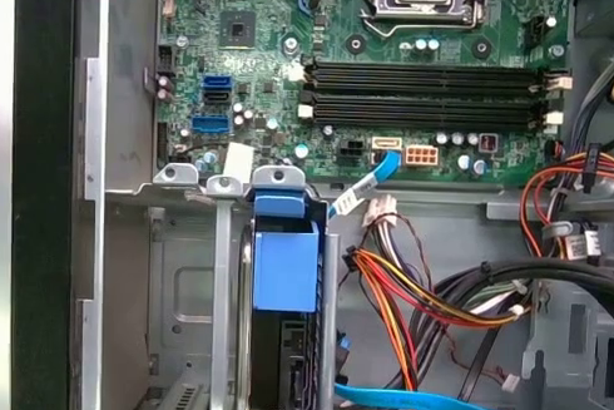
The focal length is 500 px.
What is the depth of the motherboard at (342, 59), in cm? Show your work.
Real span ≈ 24.5 cm
Edge pixels: (158, 56), (566, 64)
Span in pixels = √((566 - 158)² + (64 - 56)²) = 408 px
Distance from the camera = focal length · real span / span in pixels = 500 · 24.5 / 408 = 30.0 cm
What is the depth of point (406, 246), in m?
0.31
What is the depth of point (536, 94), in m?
0.29
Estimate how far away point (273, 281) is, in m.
0.17
